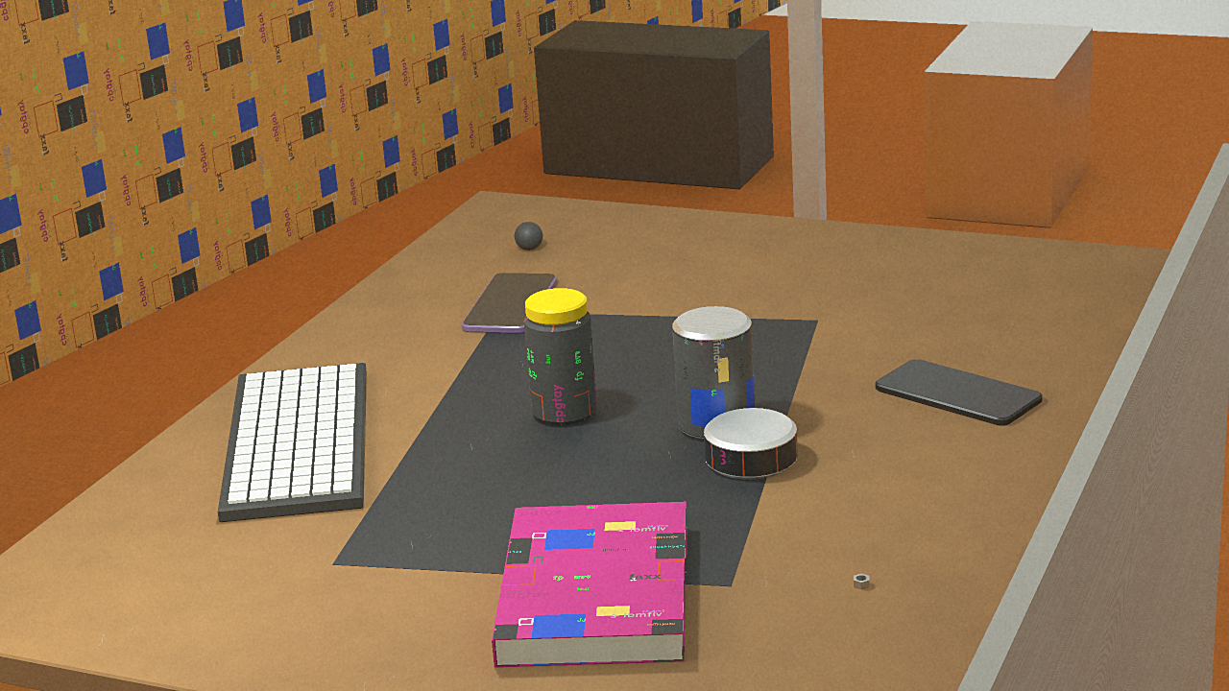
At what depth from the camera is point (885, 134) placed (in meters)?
5.652

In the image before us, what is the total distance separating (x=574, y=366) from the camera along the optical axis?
6.792 feet

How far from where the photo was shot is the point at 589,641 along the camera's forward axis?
1693 mm

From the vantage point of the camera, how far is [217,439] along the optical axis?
2.118m

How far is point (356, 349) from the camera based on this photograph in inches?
90.49

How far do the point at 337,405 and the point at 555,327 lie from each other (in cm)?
24.5

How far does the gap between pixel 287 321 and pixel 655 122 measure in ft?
3.708

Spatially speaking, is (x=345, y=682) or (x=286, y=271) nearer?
(x=345, y=682)

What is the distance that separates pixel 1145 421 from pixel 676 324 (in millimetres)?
435

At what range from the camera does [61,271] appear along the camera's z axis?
4594mm

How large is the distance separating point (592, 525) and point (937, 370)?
46.0 centimetres

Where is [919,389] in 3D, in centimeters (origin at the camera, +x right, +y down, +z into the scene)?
(29.5, 4.2, 210.3)

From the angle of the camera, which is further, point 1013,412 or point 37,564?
point 1013,412

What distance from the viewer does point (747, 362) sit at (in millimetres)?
2026

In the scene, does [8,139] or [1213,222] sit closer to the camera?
[1213,222]

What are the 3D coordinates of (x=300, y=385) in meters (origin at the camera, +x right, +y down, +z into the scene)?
(-0.317, 0.040, 2.189)

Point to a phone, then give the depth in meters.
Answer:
(506, 302), 2.370 meters

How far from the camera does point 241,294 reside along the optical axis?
4.907m
